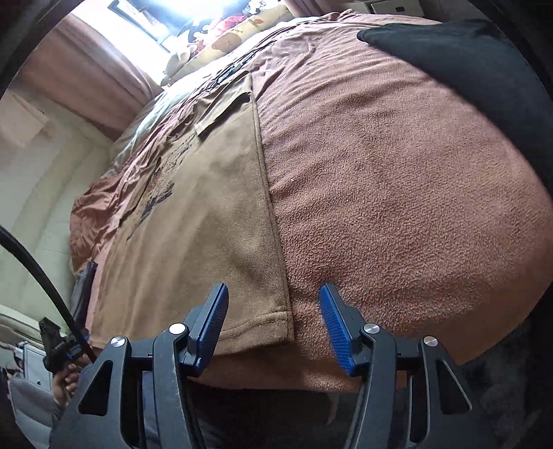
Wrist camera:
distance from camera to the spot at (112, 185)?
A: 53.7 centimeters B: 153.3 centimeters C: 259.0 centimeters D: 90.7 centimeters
D
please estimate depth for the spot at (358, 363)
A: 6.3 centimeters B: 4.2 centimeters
A
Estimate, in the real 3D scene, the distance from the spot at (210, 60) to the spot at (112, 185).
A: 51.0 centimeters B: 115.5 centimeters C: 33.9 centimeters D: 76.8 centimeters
B
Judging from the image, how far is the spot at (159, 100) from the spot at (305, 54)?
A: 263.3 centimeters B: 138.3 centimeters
B
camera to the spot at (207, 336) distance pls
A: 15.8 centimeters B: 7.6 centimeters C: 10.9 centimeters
B
